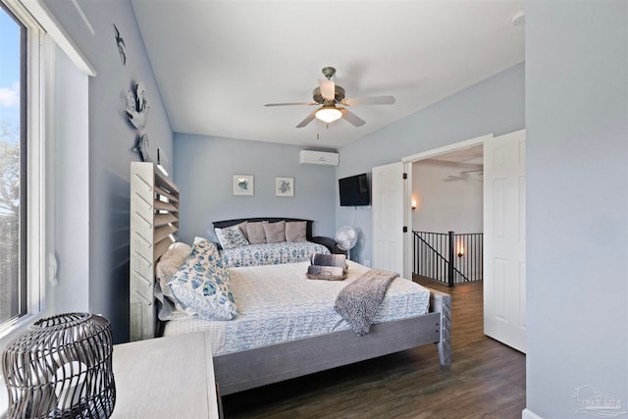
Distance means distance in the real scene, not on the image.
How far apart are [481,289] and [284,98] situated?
13.7 ft

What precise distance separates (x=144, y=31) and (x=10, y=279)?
207cm

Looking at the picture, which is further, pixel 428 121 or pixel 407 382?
pixel 428 121

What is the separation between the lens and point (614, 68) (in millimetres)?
1182

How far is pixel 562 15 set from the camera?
4.47ft

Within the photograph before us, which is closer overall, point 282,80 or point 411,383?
point 411,383

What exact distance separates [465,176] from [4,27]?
752 cm

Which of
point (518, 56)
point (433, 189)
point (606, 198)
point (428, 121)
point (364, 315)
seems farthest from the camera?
point (433, 189)

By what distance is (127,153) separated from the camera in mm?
1715

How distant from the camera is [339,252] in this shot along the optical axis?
4.85 metres

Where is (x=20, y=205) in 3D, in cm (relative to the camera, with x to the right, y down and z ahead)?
(-98, -1, 90)

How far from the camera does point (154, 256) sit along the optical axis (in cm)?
160

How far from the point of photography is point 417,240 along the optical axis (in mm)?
6055

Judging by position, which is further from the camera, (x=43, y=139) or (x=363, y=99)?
(x=363, y=99)

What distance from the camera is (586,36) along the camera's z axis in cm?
128

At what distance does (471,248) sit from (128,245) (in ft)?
22.1

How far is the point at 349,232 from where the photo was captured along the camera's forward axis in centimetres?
480

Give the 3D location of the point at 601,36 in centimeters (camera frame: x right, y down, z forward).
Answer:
(131, -78, 122)

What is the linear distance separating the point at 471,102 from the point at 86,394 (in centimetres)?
364

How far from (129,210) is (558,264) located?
253 cm

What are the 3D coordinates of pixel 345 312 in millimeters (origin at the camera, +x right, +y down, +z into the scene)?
(218, 705, 1846)

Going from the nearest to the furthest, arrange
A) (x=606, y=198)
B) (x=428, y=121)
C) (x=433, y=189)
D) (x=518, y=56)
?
(x=606, y=198) → (x=518, y=56) → (x=428, y=121) → (x=433, y=189)

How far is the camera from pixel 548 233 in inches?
56.2
